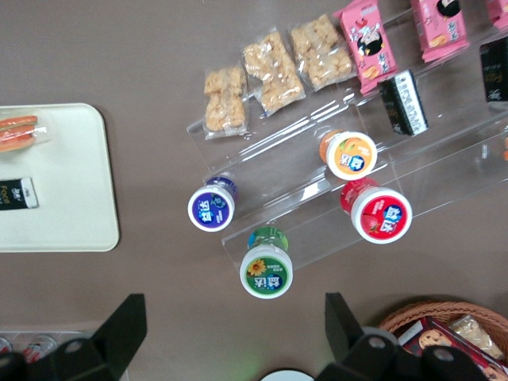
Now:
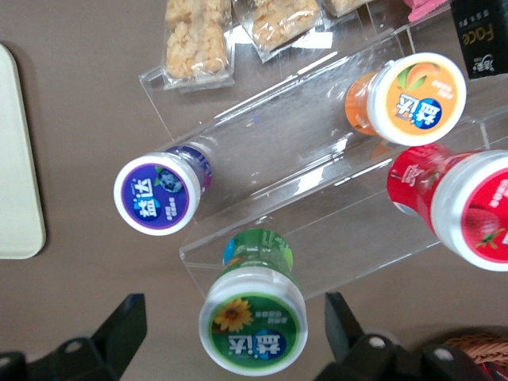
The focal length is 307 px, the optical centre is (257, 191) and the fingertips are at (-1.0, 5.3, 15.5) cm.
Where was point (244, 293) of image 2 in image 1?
[261, 256]
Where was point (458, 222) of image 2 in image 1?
[359, 221]
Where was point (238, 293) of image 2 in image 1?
[258, 256]
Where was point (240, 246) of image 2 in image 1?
[258, 236]
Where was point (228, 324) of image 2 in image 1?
[254, 272]
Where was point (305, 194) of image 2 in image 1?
[295, 205]
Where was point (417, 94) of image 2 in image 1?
[350, 154]
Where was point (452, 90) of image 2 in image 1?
[368, 151]
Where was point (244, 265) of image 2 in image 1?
[260, 245]
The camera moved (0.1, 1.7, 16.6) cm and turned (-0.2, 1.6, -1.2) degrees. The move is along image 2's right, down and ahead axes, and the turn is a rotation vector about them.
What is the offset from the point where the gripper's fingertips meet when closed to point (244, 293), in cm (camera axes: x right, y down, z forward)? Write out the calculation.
Match in image 1: (261, 256)
Lens distortion: small
Corrected for the turn = (261, 256) rotated by (0.2, -1.6, 1.2) degrees = (251, 255)
Parallax in y = 255 - 293 = -38 px
Pixels from centre = 255 - 191 = 64 px
Depth = (focal length × move down - pixels from centre × move ahead) / parallax = (307 × 1.7 - 64 × 16.6) / (-38) = (521.9 - 1062.4) / (-38) = -540.5 / (-38) = 14.2 cm
Right of the camera = (x - centre x) × depth / focal length = (244 - 257) × 14.2 / 307 = -0.6 cm
Down from the camera = (y - centre y) × depth / focal length = (293 - 191) × 14.2 / 307 = 4.7 cm
From the fingertips = (right, down, depth) - fingertips = (-0.6, 4.7, 14.2) - (-1.0, 5.3, 15.5) = (0.4, -0.6, -1.3) cm
Would the fingertips close on that exact spot? yes
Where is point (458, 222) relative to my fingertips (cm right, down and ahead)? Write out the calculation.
Match in image 1: (359, 221)
Lens distortion: small
Corrected for the turn = (359, 221) rotated by (0.2, -1.6, 1.2) degrees = (349, 222)
Parallax in x = 349 - 458 = -109 px
Pixels from centre = 349 - 257 = 92 px
Depth = (focal length × move right - pixels from centre × move ahead) / parallax = (307 × 0.1 - 92 × 16.6) / (-109) = (30.7 - 1527.2) / (-109) = -1496.5 / (-109) = 13.7 cm
Right of the camera = (x - centre x) × depth / focal length = (458 - 257) × 13.7 / 307 = 9.0 cm
Down from the camera = (y - centre y) × depth / focal length = (222 - 191) × 13.7 / 307 = 1.4 cm
From the fingertips = (right, down, depth) - fingertips = (9.0, 1.4, 13.7) - (-1.0, 5.3, 15.5) = (10.0, -3.9, -1.8) cm
Would the fingertips close on that exact spot? no
